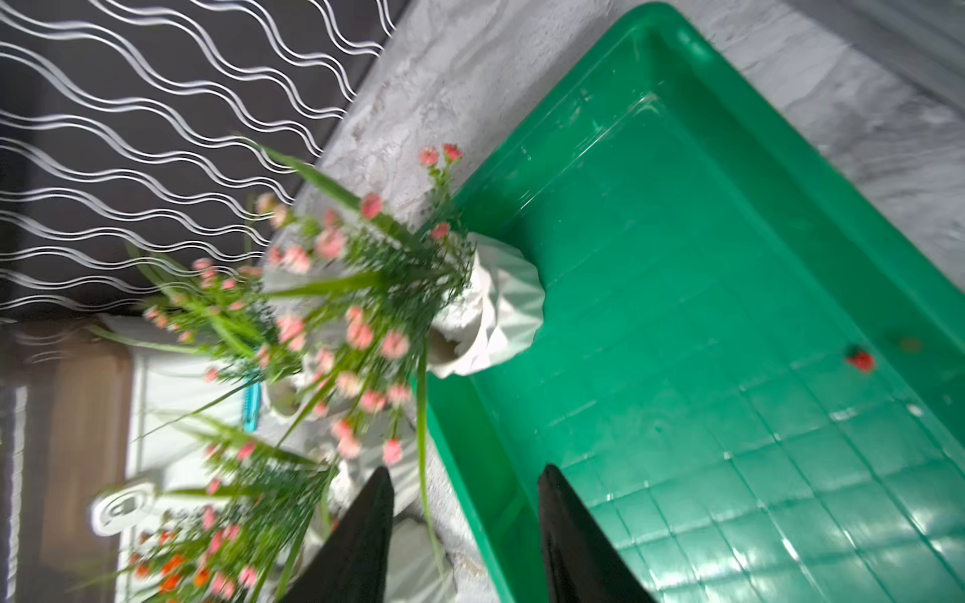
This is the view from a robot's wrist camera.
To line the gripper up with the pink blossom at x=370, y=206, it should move 4.0 cm to the left and 5.8 cm up.
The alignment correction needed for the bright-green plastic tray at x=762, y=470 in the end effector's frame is 16.3 cm to the right and 7.7 cm down.
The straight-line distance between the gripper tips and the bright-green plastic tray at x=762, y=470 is 19.2 cm.
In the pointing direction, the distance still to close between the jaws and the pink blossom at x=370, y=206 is 7.1 cm.
